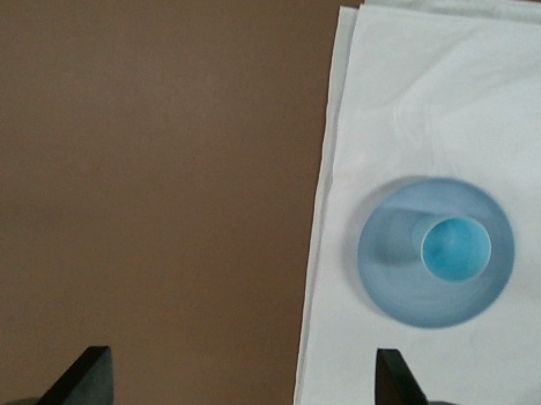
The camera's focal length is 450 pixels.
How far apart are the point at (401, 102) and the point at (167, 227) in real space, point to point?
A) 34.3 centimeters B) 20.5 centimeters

A) 34.3 centimeters

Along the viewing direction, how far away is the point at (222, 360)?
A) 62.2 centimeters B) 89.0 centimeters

A) 62.2 centimeters

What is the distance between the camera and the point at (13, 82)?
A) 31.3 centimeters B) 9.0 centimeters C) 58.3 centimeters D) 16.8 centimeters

C) 58.3 centimeters

